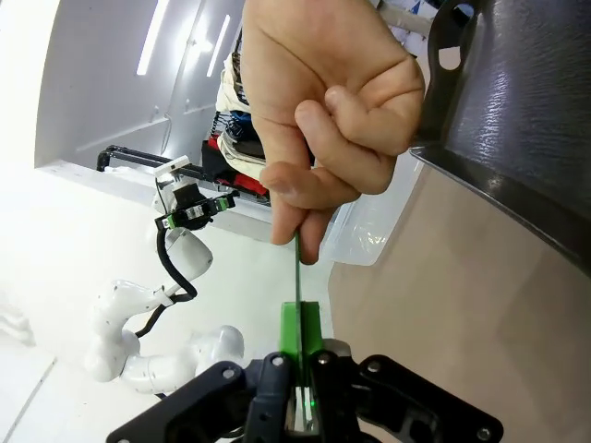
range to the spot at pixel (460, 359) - 10.9in
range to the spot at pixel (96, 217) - 70.3in
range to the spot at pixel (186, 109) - 177.9in
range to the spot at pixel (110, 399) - 92.4in
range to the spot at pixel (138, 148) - 131.0in
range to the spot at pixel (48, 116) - 64.1in
